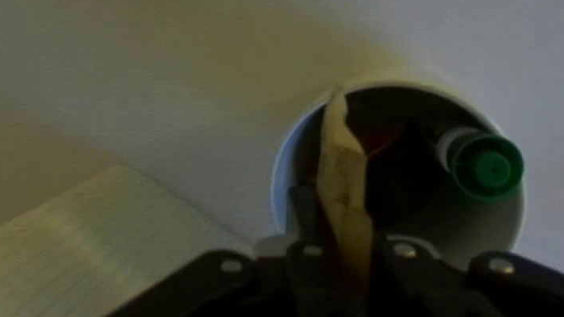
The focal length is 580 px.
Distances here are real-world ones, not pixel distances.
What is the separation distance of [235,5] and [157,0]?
1.71 inches

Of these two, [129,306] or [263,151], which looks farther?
[263,151]

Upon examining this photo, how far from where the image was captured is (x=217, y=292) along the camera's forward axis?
0.111 meters

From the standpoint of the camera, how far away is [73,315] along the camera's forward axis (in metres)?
0.196

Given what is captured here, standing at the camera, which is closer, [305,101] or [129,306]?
[129,306]

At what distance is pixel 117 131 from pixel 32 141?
5.9 centimetres

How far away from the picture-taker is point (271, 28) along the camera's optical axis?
29.5cm

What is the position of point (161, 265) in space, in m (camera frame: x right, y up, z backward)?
(-0.054, -0.047, -0.255)

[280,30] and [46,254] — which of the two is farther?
[280,30]

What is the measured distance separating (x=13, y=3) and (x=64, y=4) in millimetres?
33

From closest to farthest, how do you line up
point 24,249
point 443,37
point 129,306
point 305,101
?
point 129,306 → point 24,249 → point 443,37 → point 305,101

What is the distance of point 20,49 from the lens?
12.88 inches

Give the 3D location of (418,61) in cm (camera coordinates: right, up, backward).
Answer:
(6.4, 4.7, -28.6)

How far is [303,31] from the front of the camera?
293 millimetres

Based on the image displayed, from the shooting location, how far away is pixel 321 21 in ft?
0.950

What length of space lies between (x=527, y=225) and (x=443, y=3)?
0.116m

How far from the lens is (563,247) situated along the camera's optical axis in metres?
0.300

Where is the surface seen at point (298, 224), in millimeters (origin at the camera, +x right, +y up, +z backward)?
(4, -17, -148)

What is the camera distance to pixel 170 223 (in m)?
0.295

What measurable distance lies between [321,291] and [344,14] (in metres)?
0.204

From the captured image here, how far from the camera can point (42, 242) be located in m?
0.220

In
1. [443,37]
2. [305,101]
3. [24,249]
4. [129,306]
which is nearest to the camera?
[129,306]

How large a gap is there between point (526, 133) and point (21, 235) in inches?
9.01
